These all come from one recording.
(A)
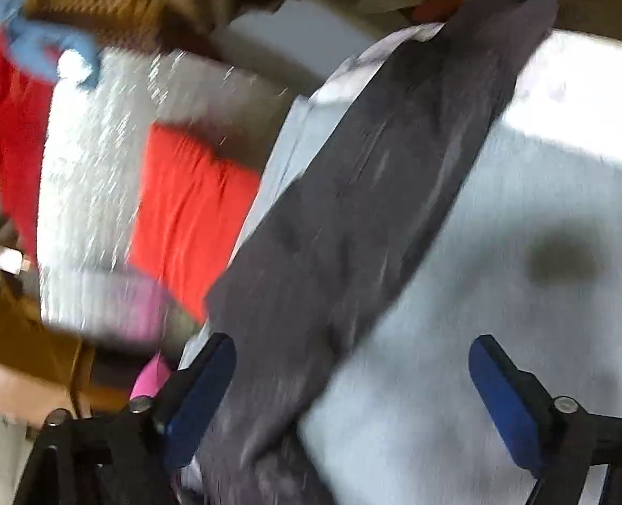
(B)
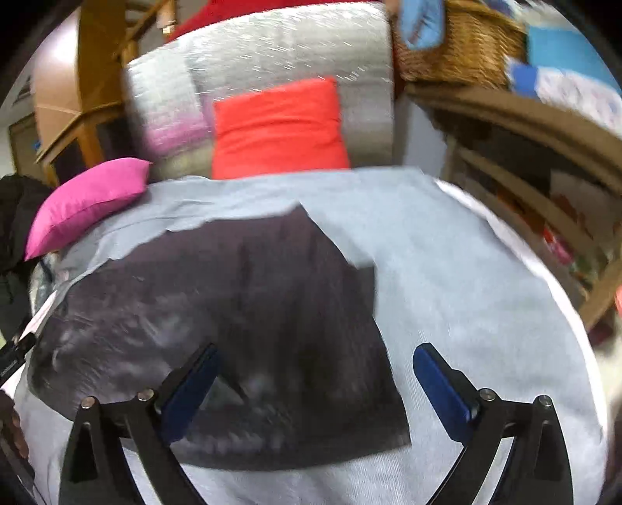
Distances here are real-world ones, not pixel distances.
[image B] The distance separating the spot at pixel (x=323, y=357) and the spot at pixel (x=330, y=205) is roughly 31.2 cm.
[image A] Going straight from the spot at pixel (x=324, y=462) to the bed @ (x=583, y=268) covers 18.7 cm.
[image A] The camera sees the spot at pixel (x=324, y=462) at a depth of 18.5 cm.
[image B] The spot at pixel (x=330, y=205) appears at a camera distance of 42.3 cm.
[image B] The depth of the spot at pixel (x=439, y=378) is 8.3 cm.
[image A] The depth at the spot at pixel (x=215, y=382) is 9.2 cm.
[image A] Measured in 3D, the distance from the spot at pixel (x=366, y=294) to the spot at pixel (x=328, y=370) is 5.8 cm.
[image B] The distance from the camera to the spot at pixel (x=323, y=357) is 17.4 cm.
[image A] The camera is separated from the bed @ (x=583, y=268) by 8.3 cm.
